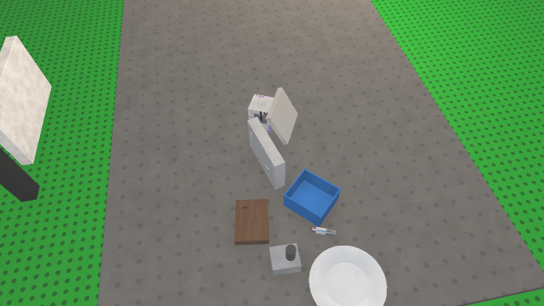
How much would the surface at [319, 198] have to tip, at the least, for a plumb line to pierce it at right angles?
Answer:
0°
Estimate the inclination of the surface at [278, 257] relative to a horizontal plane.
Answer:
0°
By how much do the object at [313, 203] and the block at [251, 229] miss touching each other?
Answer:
4.6 cm
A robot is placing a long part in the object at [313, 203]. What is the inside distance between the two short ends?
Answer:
11.9 cm
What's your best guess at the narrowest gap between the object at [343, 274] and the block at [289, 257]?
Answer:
2.5 cm
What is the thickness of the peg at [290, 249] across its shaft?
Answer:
2.7 cm
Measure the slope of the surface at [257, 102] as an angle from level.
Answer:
0°
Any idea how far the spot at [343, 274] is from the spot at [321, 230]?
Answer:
13.3 cm
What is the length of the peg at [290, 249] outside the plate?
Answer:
4.9 cm
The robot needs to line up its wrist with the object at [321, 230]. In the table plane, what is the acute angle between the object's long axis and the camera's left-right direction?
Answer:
12°
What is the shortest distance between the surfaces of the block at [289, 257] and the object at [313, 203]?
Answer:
9.5 cm
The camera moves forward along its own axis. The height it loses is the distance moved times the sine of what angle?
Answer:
54°
